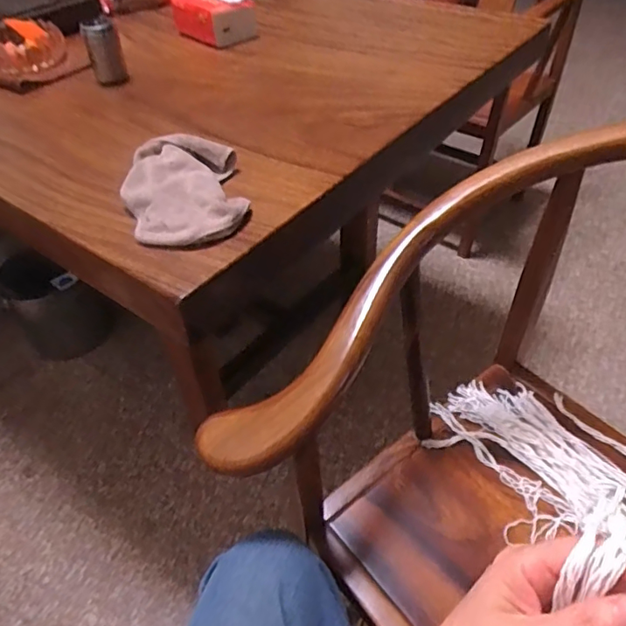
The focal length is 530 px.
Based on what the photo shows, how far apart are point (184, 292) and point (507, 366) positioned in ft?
1.783

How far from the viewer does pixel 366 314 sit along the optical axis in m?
0.534

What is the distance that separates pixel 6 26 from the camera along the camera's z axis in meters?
0.866

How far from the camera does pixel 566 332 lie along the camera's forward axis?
58.33 inches

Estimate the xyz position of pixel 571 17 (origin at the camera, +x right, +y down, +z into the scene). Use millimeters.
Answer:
(699, -800, 1430)

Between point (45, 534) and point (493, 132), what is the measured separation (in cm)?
149.7

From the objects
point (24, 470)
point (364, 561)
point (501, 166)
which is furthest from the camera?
point (24, 470)

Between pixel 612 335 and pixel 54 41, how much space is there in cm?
149.1

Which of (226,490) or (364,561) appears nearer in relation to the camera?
(364,561)

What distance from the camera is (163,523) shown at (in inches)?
46.28

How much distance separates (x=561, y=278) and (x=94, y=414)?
1443 millimetres

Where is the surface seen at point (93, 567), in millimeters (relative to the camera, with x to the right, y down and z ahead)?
(-466, 540, 1120)

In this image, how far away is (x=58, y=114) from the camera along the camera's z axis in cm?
74.3

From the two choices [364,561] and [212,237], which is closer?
[212,237]

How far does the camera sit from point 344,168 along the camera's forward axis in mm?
625

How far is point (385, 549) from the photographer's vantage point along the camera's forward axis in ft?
2.126

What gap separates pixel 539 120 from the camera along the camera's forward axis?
1.762m

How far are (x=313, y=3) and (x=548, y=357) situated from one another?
3.421 feet

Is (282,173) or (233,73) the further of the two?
(233,73)

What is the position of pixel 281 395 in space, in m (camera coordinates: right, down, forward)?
(-0.029, 0.078, 0.499)

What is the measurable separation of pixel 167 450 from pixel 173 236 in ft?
3.039

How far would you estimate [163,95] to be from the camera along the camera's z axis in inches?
31.32

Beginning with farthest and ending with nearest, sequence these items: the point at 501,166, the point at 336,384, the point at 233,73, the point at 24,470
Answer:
the point at 24,470
the point at 233,73
the point at 501,166
the point at 336,384
